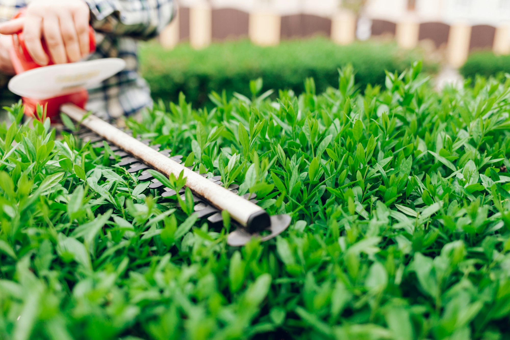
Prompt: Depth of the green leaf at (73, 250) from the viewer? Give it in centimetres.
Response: 49.6 cm

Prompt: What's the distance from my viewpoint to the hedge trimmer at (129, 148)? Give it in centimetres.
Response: 67.7 cm

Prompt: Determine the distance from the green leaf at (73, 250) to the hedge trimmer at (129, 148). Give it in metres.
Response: 0.213 m

